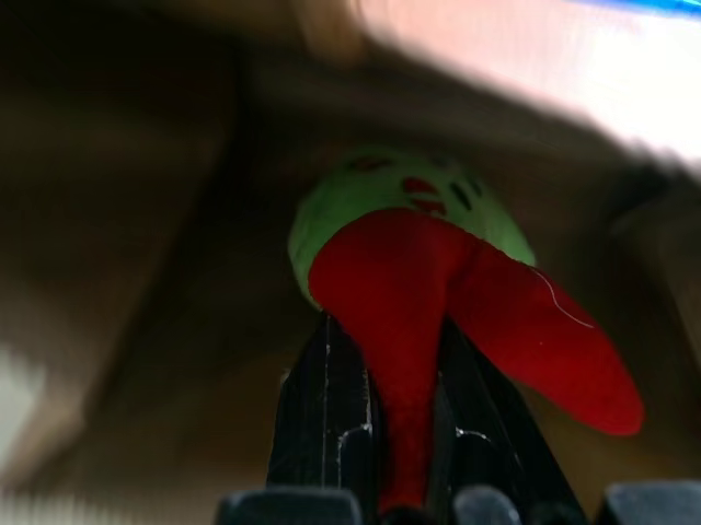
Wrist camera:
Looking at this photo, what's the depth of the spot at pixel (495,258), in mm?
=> around 109 mm
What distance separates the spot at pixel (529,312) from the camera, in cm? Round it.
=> around 10 cm
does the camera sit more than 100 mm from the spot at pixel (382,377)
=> no
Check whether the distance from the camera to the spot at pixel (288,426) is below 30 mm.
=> no
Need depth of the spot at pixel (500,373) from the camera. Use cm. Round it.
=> around 7 cm
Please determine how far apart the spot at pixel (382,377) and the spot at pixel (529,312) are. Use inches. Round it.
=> around 2 in
